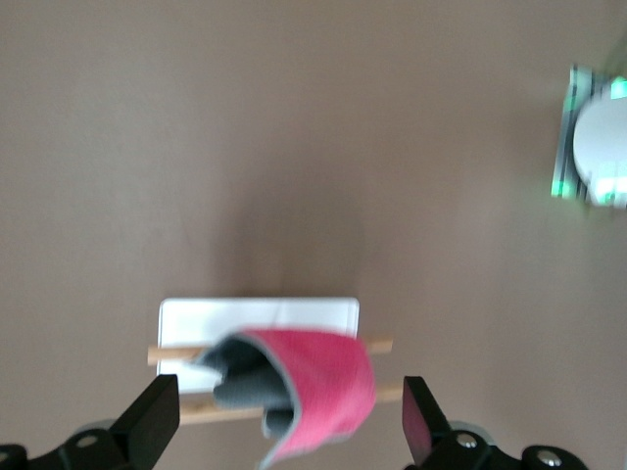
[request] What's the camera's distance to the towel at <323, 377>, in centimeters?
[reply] Maybe 27.9 centimeters.
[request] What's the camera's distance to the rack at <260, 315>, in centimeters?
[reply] Maybe 44.5 centimeters.
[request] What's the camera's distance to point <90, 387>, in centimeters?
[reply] Maybe 40.1 centimeters.
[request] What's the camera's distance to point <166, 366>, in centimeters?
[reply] Maybe 41.8 centimeters.
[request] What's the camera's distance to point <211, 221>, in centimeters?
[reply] Maybe 42.9 centimeters.
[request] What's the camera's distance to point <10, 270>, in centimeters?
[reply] Maybe 37.3 centimeters.
